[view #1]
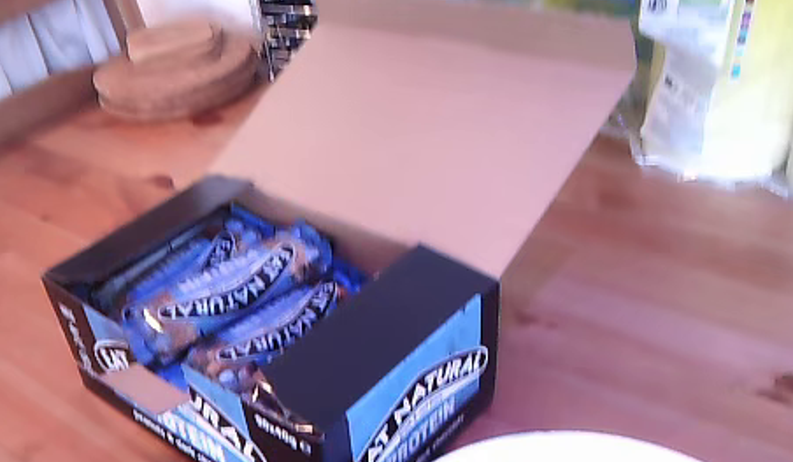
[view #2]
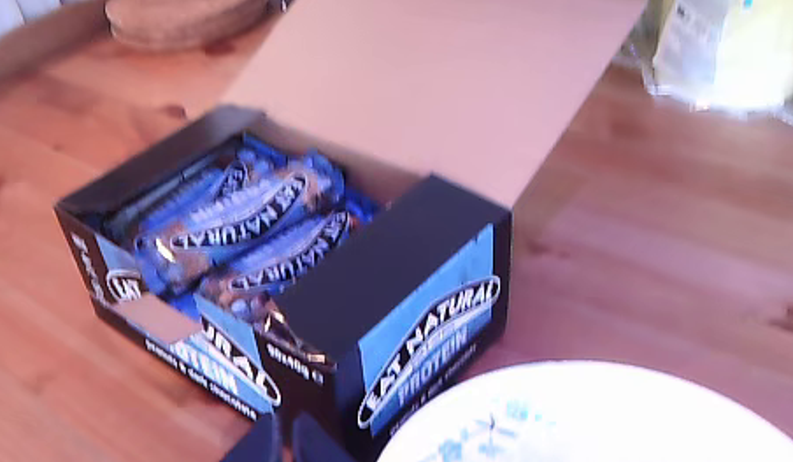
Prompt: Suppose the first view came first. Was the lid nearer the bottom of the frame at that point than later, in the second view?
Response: yes

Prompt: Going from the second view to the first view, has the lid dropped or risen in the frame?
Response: dropped

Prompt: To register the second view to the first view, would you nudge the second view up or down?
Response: down

